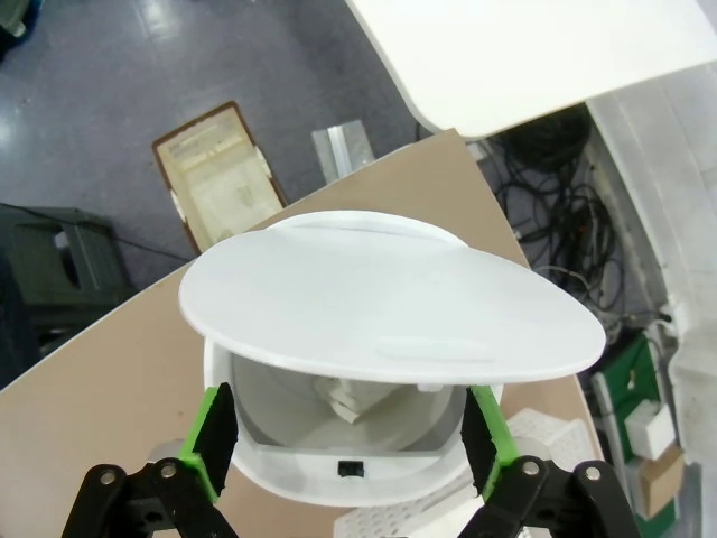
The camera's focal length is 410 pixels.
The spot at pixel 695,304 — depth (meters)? ~1.094 m
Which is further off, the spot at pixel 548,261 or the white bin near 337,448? the spot at pixel 548,261
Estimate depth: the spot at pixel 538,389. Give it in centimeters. ~32.1 cm
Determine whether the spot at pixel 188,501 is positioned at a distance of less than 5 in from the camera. yes
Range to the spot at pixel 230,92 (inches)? ~45.2 in
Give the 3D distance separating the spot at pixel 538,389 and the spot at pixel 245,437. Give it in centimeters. ~25.8 cm
